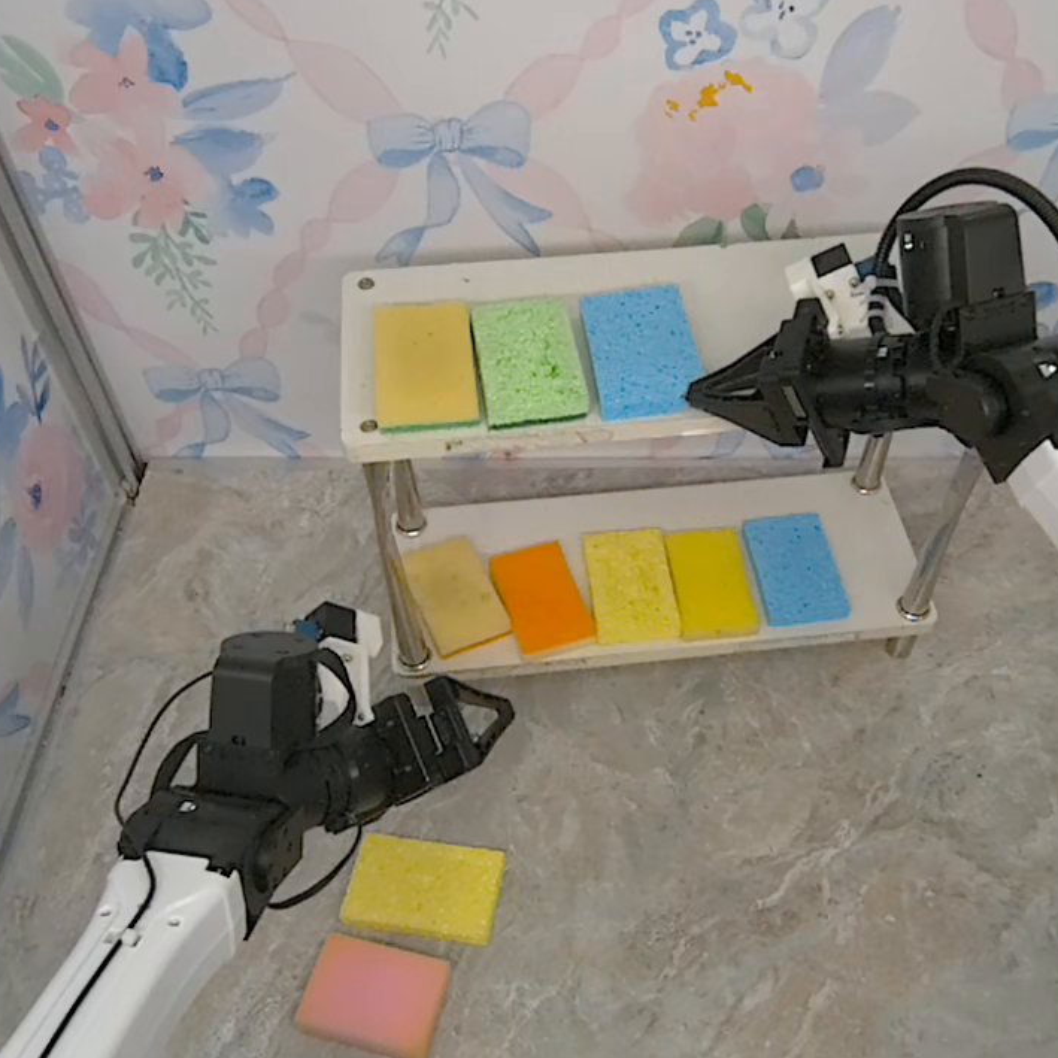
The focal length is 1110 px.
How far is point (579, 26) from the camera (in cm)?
91.0
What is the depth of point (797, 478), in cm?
122.0
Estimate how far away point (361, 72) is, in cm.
93.7
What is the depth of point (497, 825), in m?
0.96
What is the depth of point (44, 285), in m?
1.05
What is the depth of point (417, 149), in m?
0.99
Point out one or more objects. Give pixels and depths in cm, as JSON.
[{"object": "bright yellow sponge", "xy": [709, 564], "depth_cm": 104.5}, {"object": "yellow green-backed sponge", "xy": [427, 363], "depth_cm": 79.2}, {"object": "pink sponge", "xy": [388, 1003], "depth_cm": 85.4}, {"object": "green sponge", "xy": [529, 351], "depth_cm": 79.5}]
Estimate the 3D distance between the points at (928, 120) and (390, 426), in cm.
56.2
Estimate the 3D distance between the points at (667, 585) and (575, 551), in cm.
10.0
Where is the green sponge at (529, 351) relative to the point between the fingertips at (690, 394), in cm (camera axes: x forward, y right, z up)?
2.0, -11.3, 3.4
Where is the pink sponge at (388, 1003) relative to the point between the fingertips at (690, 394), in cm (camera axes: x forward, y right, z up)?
7.9, -22.4, -45.3
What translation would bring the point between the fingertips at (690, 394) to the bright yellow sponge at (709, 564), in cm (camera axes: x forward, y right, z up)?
27.0, 4.1, -11.4
